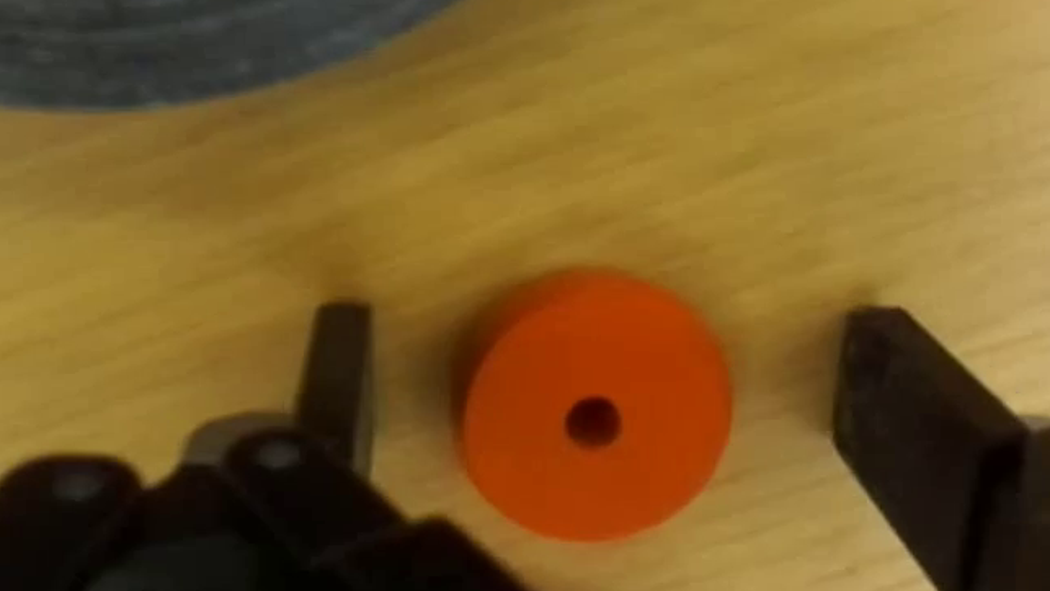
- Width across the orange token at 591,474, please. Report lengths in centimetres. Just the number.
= 3.7
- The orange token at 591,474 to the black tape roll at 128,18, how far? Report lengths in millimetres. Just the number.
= 90
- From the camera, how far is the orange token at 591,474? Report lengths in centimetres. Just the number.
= 16.0
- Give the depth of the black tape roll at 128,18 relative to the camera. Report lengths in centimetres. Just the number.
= 10.7
